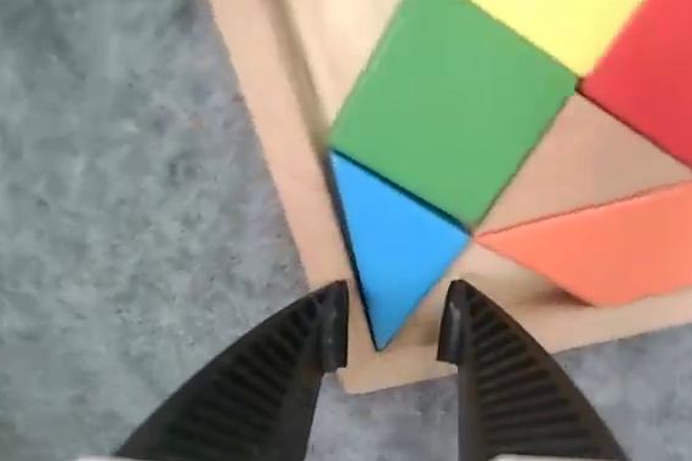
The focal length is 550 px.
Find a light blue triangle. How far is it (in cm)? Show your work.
Position in the image: (406, 245)
Edge pixels: (353, 250), (457, 225)
Span in the image = √((457 - 353)² + (250 - 225)²) = 107 px
True span ≈ 2.3 cm
Depth = focal length · true span / span in the image = 550 · 2.3 / 107 = 11.8 cm
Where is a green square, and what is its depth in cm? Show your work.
Position in the image: (454, 97)
Edge pixels: (396, 183), (502, 24)
Span in the image = √((502 - 396)² + (183 - 24)²) = 191 px
True span ≈ 3.6 cm
Depth = focal length · true span / span in the image = 550 · 3.6 / 191 = 10.4 cm
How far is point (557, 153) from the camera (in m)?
0.112
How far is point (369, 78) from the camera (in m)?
0.103
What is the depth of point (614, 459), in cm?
7.7
